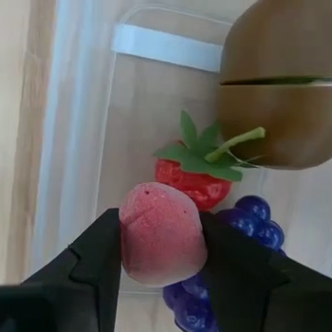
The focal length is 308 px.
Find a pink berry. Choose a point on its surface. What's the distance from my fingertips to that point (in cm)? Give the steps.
Where the fingertips would meet: pixel (165, 227), depth ≈ 11.0 cm
Pink berry: pixel (160, 232), depth ≈ 8.8 cm
Forward = object depth − fingertip depth = 8.8 − 11.0 = -2.2 cm
Right of the fingertips ≈ -0.3 cm
Down from the fingertips ≈ -0.2 cm
Distance = √(forward² + right² + down²) = √((-2.2)² + (-0.3)² + (-0.2)²) = 2.2 cm
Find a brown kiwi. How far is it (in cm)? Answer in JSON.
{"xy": [296, 80], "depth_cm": 10.5}
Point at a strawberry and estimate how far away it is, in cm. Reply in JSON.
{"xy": [195, 180], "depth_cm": 11.4}
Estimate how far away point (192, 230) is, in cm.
9.0
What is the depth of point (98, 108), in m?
0.131
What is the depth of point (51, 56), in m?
0.124
